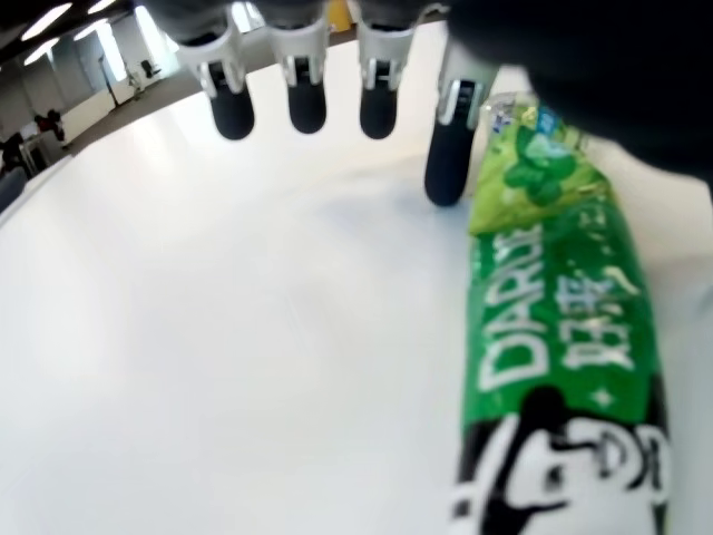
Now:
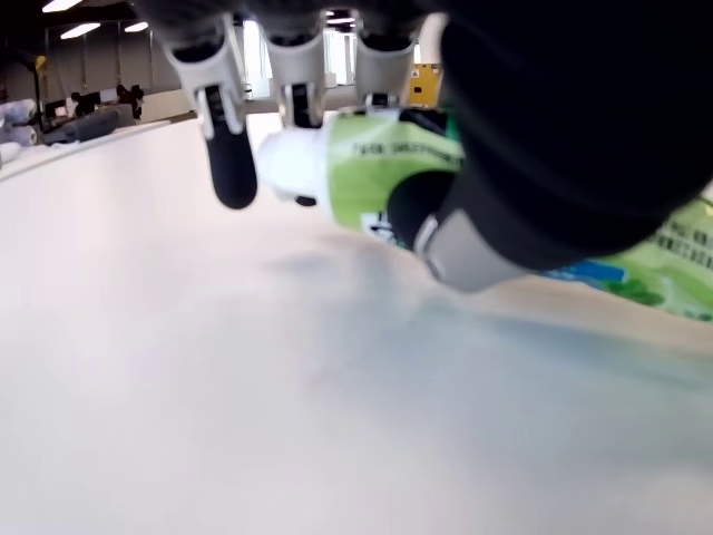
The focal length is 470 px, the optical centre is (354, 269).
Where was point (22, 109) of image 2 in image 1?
out of view
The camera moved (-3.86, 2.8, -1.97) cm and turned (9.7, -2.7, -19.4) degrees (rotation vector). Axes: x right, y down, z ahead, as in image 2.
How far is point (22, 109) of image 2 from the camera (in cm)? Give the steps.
Same point in image 1: out of view, so can't triangulate
Estimated depth ≈ 66.5 cm
